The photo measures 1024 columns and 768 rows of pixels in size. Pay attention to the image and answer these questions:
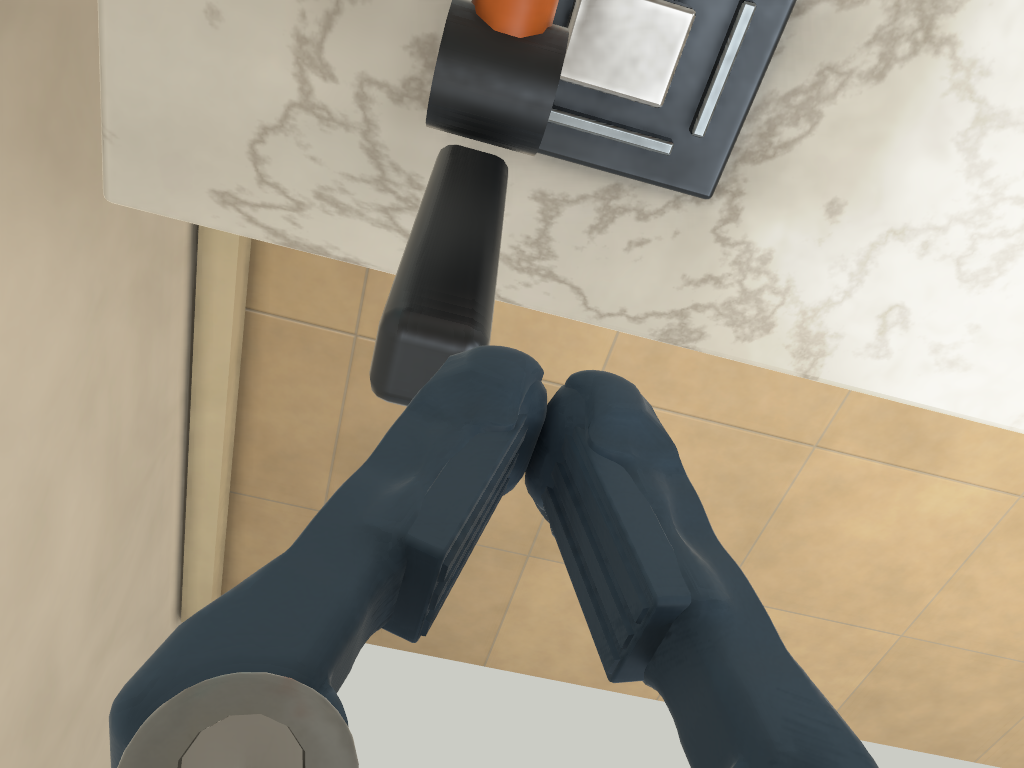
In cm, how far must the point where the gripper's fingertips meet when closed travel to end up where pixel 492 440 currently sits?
2.3

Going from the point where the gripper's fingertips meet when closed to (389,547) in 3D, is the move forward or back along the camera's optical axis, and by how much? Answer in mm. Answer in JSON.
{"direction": "back", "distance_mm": 39}

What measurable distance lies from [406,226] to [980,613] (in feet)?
6.701

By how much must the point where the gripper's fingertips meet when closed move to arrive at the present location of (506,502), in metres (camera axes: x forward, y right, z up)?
(1.692, -0.016, -0.269)

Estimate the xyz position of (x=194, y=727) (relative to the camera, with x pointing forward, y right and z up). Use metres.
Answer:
(0.062, -0.025, -0.027)

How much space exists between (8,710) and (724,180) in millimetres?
1176

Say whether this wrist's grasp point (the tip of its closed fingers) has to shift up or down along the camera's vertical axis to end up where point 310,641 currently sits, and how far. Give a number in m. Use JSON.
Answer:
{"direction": "down", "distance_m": 0.019}

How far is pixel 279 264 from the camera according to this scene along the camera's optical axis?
1493mm

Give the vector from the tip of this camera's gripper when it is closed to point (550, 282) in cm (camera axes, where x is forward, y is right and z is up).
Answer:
(39.1, 2.1, 7.1)

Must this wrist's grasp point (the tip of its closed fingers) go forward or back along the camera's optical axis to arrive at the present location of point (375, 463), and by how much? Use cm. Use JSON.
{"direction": "back", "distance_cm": 2.8}

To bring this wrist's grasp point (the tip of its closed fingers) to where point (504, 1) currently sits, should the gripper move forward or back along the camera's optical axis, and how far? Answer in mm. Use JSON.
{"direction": "forward", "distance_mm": 128}

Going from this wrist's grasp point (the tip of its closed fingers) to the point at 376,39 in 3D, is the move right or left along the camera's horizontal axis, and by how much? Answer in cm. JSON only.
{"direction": "left", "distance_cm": 7.9}

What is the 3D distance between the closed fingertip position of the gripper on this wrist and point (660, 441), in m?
0.022

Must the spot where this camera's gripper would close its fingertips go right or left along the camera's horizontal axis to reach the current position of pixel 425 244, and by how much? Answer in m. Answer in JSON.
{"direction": "left", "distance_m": 0.034}

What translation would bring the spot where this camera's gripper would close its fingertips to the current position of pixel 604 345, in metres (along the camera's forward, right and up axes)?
(1.447, 0.181, 0.081)

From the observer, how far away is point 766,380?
5.262 feet

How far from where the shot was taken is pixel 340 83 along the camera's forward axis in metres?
0.448

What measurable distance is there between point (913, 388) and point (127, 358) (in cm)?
109.8

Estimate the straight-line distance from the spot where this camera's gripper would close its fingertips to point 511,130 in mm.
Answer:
171

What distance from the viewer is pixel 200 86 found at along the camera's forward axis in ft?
1.482
